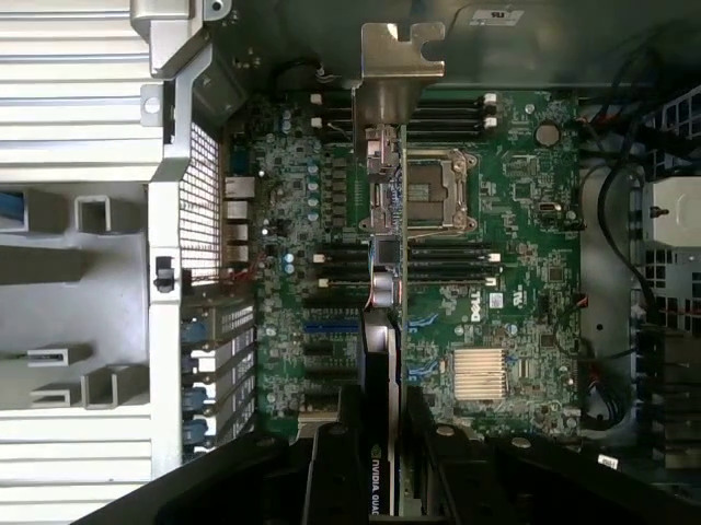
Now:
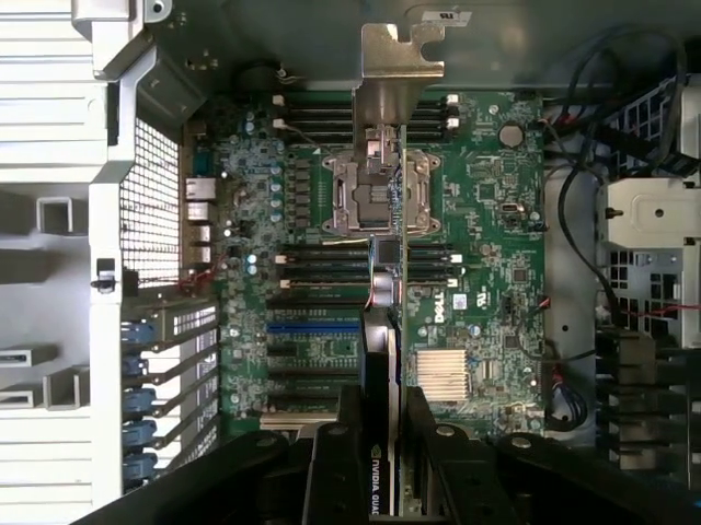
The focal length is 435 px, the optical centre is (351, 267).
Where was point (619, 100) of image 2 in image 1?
[658, 99]
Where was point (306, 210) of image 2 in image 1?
[342, 209]
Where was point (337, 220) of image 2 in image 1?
[375, 219]
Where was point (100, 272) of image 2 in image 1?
[158, 271]
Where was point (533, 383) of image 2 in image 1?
[570, 382]
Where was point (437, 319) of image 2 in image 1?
[474, 318]
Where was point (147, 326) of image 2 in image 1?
[198, 325]
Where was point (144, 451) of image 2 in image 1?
[195, 450]
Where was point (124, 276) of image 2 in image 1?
[182, 274]
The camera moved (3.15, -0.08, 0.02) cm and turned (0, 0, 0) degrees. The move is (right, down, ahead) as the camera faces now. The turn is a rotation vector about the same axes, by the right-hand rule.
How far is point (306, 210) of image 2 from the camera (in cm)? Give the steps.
In image 1: (342, 209)
Lens distortion: small
With the camera's turn undone = (342, 209) rotated by (0, 0, 0) degrees = (342, 209)
Shift in x = 342 − 306 = 36 px
Pixels from centre = 342 − 351 = -9 px
Depth = (focal length × move right − pixels from centre × move ahead) ÷ shift = (435 × 3.15 − (-9) × 0.02) ÷ 36 = (1370.25 − (-0.18)) ÷ 36 = 1370.43 ÷ 36 = 38.1 cm
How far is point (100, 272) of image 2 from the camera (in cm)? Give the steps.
In image 1: (158, 271)
Lens distortion: small
With the camera's turn undone = (158, 271) rotated by (0, 0, 0) degrees = (158, 271)
Shift in x = 158 − 100 = 58 px
Pixels from centre = 158 − 351 = -193 px
Depth = (focal length × move right − pixels from centre × move ahead) ÷ shift = (435 × 3.15 − (-193) × 0.02) ÷ 58 = (1370.25 − (-3.86)) ÷ 58 = 1374.11 ÷ 58 = 23.7 cm
